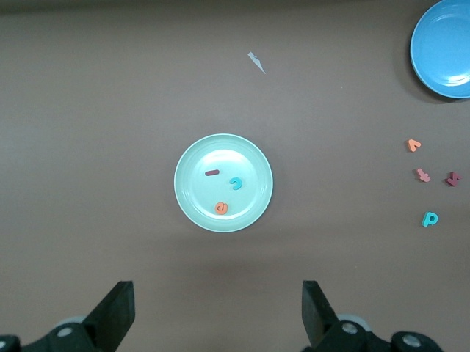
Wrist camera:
**Question:** Does the green plate measure less than 40 centimetres from side to side? True or false?
**Answer:** true

